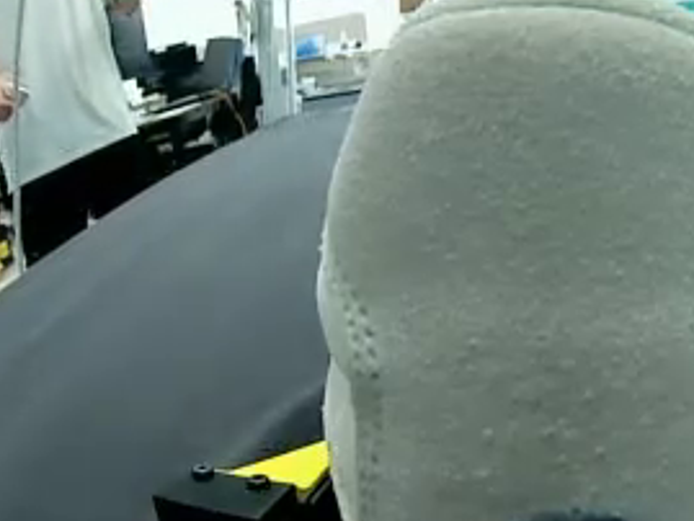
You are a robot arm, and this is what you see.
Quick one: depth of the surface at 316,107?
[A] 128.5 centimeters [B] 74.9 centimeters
[A]

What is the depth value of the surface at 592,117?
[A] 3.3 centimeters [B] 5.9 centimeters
[B]

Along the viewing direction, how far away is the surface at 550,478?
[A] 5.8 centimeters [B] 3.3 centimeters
[A]

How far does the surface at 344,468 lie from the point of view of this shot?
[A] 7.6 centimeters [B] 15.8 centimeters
[A]

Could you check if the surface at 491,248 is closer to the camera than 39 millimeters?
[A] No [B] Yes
[A]

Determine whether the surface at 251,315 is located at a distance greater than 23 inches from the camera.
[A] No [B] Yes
[A]

